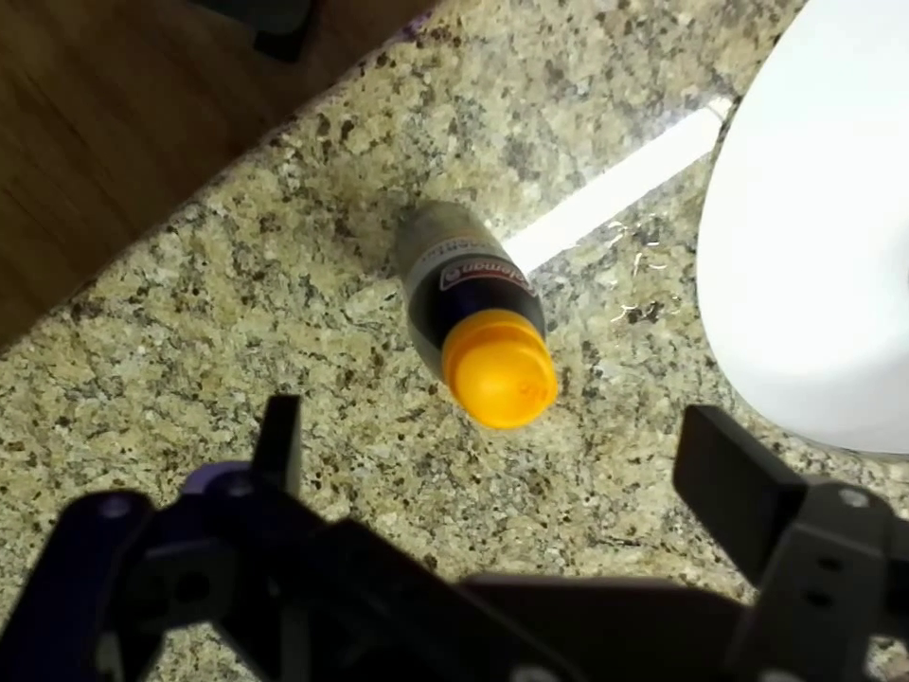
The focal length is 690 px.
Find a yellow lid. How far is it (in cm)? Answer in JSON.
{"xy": [501, 377], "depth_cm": 21.1}
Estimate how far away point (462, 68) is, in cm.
36.7
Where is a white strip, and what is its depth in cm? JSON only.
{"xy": [686, 143], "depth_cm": 37.7}
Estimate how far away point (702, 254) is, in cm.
39.7
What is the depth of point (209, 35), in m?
1.15
